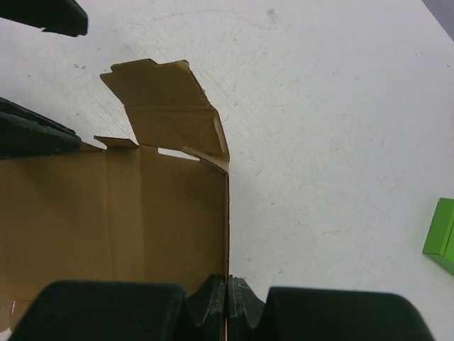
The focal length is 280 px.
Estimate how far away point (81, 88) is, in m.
0.25
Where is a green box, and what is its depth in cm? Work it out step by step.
Pixel: (438, 246)
Edges: (438, 201), (438, 263)
Span in pixels = 263 - 201 = 62 px
Physical span: about 7.9 cm
Depth = focal length * physical span / span in pixels = 280 * 7.9 / 62 = 35.7 cm
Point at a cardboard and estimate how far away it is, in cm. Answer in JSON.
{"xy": [123, 212], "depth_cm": 18.2}
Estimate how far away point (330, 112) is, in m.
0.34
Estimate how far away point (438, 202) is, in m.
0.37
